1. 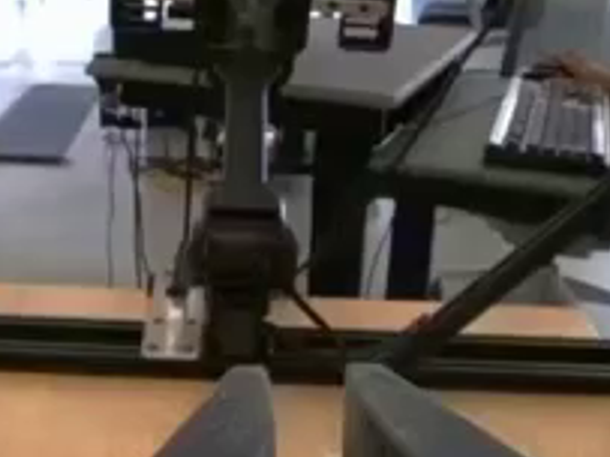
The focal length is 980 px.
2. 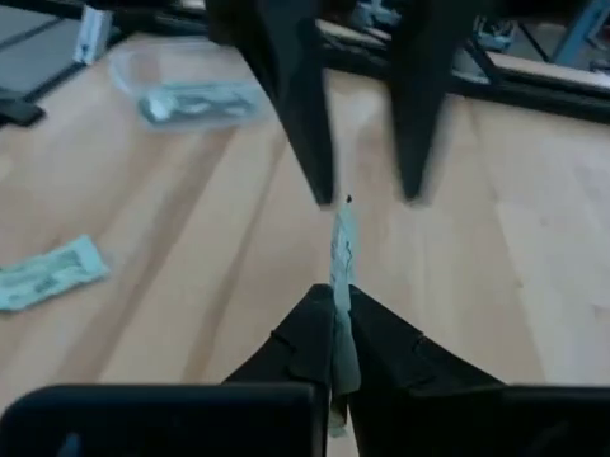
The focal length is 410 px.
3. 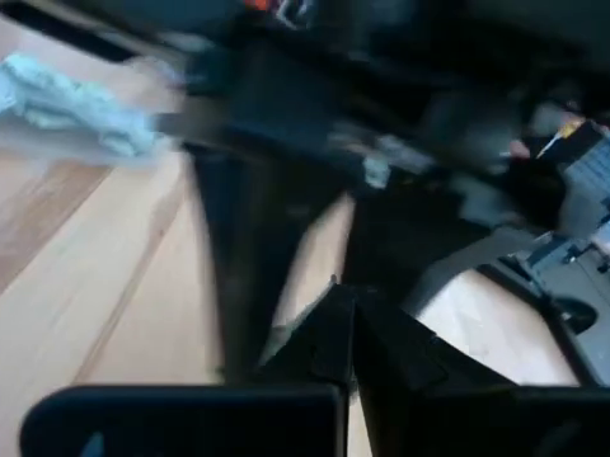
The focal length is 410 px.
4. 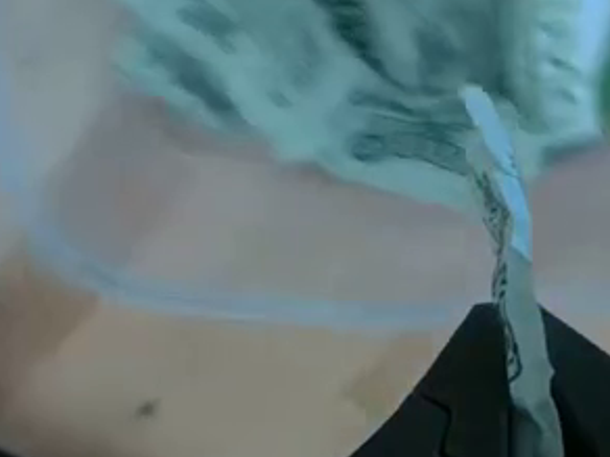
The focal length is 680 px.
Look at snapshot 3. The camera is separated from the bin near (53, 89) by 0.25 meters.
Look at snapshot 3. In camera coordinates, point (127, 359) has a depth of 0.18 meters.
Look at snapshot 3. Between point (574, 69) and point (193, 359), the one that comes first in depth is point (574, 69).
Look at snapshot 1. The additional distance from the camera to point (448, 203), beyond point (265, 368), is 0.39 meters.
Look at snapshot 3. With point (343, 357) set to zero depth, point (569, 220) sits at 0.06 meters.
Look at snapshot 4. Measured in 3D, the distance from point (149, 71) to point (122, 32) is 0.01 meters.
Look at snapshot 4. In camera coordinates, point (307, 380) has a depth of 0.18 meters.
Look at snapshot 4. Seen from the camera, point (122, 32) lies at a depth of 0.15 meters.
